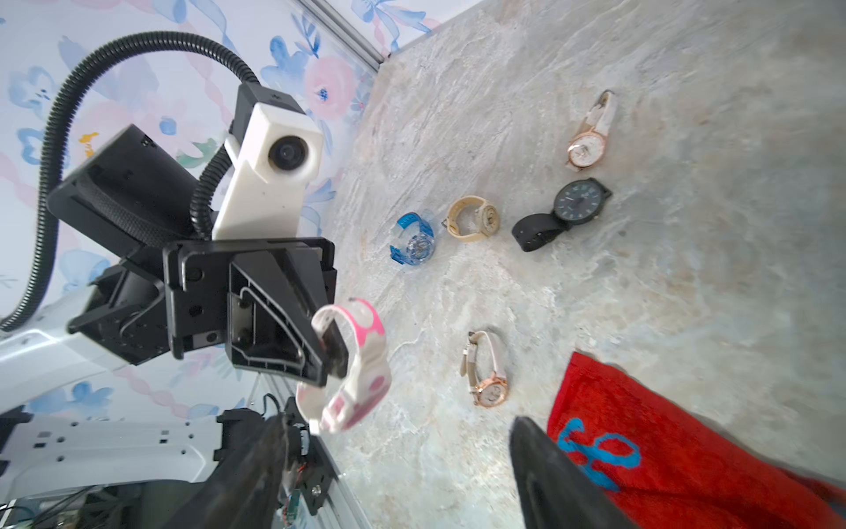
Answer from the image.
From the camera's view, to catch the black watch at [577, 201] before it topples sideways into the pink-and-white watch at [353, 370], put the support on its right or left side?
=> Left
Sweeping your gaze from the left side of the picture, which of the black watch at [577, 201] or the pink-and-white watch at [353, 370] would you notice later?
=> The black watch
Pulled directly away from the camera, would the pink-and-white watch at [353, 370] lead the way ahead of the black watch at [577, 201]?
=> No
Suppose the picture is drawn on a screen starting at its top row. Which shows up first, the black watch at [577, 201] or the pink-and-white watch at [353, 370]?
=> The black watch
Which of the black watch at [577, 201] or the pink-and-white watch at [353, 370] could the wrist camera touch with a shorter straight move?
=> The pink-and-white watch
